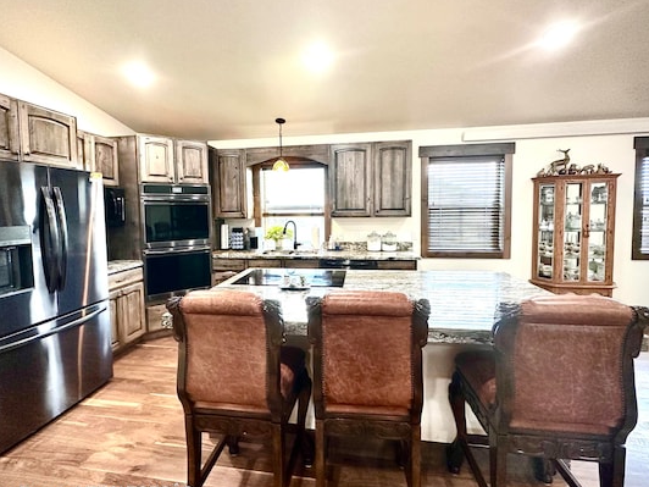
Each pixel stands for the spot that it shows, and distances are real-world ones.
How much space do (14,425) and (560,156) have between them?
5.59 meters

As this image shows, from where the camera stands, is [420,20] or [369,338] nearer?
[369,338]

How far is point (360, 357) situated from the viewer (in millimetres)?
1394

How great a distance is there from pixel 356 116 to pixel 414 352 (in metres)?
3.17

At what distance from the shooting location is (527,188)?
4227mm

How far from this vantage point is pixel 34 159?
94.3 inches

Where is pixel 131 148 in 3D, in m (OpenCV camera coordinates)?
(-2.09, -1.03, 3.53)

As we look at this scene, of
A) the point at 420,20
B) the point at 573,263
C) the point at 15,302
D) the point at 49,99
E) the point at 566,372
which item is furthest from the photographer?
the point at 573,263

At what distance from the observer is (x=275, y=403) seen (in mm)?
1444

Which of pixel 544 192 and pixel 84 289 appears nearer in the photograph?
pixel 84 289

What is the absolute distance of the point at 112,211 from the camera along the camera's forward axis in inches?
136

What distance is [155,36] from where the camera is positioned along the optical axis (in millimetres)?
2579

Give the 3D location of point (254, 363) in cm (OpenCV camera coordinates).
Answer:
(-29, 49, 142)

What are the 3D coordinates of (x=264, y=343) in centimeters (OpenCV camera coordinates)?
(-25, 40, 139)

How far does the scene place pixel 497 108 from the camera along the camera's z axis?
3707mm

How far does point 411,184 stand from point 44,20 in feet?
12.5

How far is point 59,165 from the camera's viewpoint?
2.63m

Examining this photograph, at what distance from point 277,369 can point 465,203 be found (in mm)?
3696

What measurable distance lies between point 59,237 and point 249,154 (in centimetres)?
258

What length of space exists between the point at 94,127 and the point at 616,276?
6327mm

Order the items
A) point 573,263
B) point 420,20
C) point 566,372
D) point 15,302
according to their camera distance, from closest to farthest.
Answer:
point 566,372 → point 15,302 → point 420,20 → point 573,263

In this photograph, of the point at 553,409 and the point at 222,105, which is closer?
the point at 553,409

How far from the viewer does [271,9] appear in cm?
231
